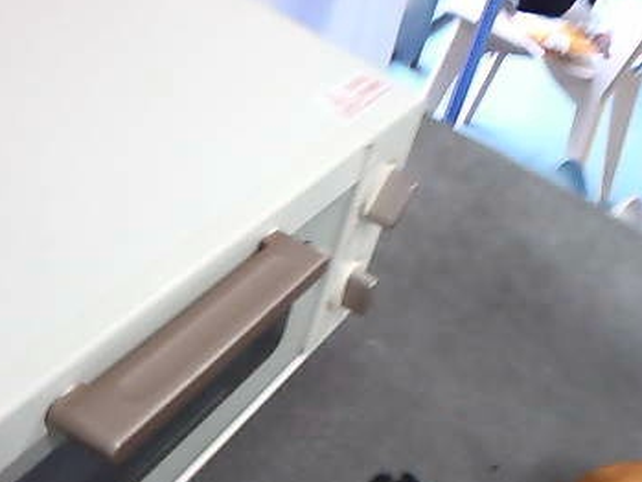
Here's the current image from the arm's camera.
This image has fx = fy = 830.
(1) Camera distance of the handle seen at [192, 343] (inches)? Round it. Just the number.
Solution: 12
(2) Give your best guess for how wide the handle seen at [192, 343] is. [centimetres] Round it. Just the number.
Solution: 3
